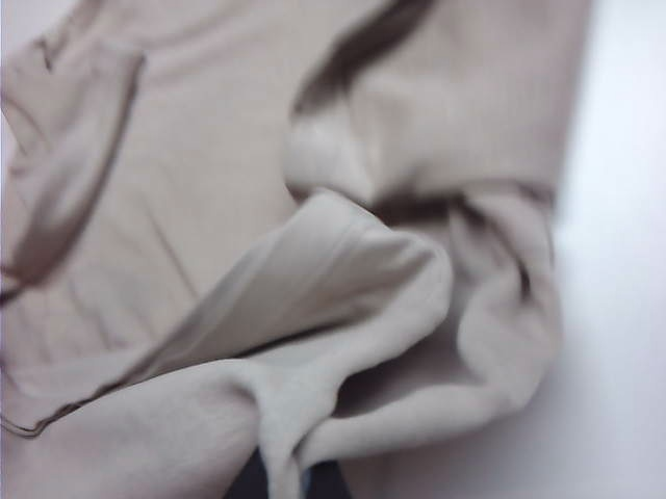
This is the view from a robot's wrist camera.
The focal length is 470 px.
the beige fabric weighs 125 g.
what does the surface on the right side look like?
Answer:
it's a plain, smooth, whitish surface.
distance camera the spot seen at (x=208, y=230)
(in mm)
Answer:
That's 293 mm.
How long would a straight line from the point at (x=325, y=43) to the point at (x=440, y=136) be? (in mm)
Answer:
I get 100 mm.
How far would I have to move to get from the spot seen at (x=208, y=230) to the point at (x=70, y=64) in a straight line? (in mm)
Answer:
About 254 mm apart.
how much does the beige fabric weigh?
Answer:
the beige fabric weighs 125 g.
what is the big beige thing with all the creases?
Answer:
it's a crumpled piece of fabric, probably some clothing.
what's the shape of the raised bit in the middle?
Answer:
a rounded, curving fold
